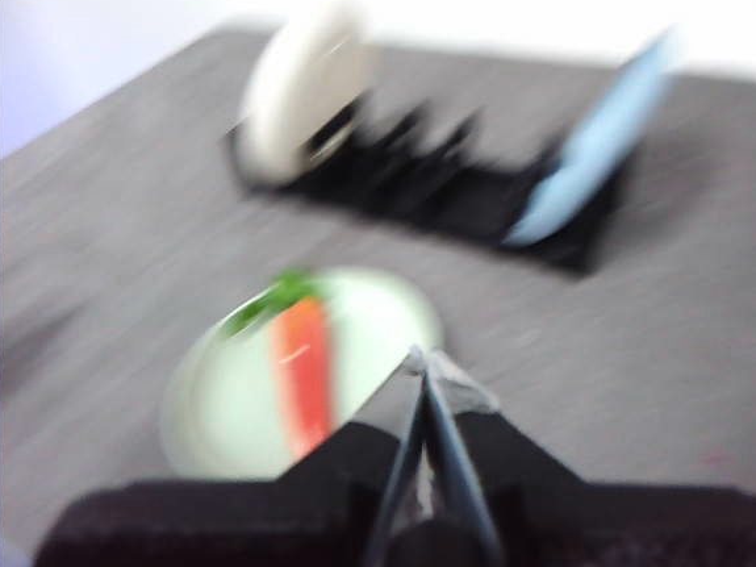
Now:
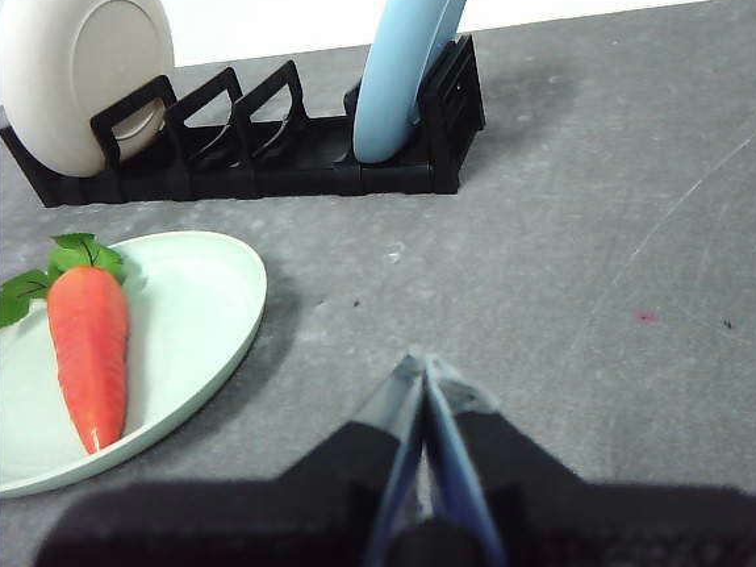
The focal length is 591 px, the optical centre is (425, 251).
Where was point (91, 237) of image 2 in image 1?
[306, 276]
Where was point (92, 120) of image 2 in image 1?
[299, 152]
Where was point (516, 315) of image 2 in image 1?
[631, 424]
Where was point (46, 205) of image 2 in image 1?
[245, 199]
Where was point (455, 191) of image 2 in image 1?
[593, 272]
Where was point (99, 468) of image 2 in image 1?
hidden
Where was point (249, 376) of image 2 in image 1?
hidden
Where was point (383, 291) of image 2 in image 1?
[525, 369]
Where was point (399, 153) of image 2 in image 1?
[549, 232]
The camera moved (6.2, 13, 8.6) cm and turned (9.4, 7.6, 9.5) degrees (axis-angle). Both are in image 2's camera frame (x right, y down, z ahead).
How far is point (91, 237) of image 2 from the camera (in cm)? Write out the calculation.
In image 1: (306, 276)
Lens distortion: small
Without the rotation = (306, 276) rotated by (-9.4, -7.6, -9.5) degrees = (232, 405)
Disparity in y = 405 - 237 = 168 px
Pixels from centre = 405 - 251 = 154 px
Depth = (focal length · move down - pixels from centre · move ahead) / disparity = (591 · 13 - 154 · 8.6) / 168 = (7683 - 1324.4) / 168 = 6358.6 / 168 = 37.8 cm
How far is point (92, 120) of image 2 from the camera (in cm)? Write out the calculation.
In image 1: (299, 152)
Lens distortion: small
Without the rotation = (299, 152) rotated by (-9.4, -7.6, -9.5) degrees = (209, 277)
Disparity in y = 277 - 120 = 157 px
Pixels from centre = 277 - 251 = 26 px
Depth = (focal length · move down - pixels from centre · move ahead) / disparity = (591 · 13 - 26 · 8.6) / 157 = (7683 - 223.6) / 157 = 7459.4 / 157 = 47.5 cm
